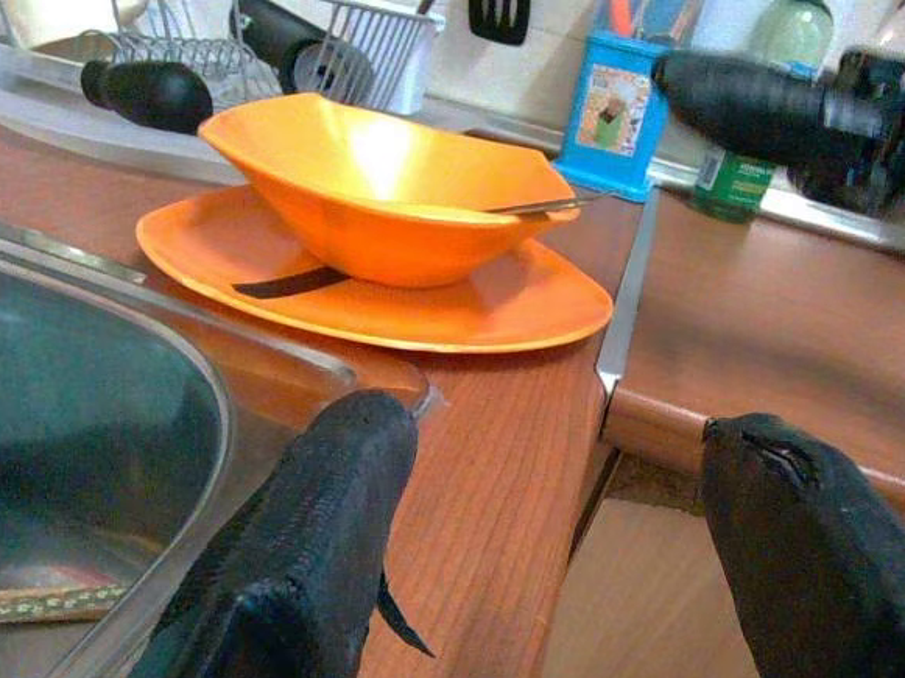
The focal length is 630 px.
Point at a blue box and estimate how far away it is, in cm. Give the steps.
Location: (620, 109)
Opposite edges: (598, 188), (638, 39)
Size in the image = sqrt((638 - 598)^2 + (188 - 39)^2) = 154 px
Actual size ≈ 14.4 cm
Distance from the camera = focal length * actual size / size in the image = 630 * 14.4 / 154 = 58.9 cm
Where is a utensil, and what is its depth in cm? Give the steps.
Location: (505, 27)
Opposite edges: (469, 22), (527, 22)
Size in the image = 527 - 469 = 58 px
Actual size ≈ 7.2 cm
Distance from the camera = focal length * actual size / size in the image = 630 * 7.2 / 58 = 78.2 cm
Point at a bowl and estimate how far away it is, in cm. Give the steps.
Location: (416, 233)
Opposite edges: (224, 157), (531, 235)
Size in the image = sqrt((531 - 224)^2 + (235 - 157)^2) = 317 px
Actual size ≈ 13.3 cm
Distance from the camera = focal length * actual size / size in the image = 630 * 13.3 / 317 = 26.4 cm
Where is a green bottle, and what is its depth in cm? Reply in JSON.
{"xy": [793, 31], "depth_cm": 63.3}
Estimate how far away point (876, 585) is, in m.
0.06
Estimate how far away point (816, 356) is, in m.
0.40
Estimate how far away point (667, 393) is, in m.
0.31
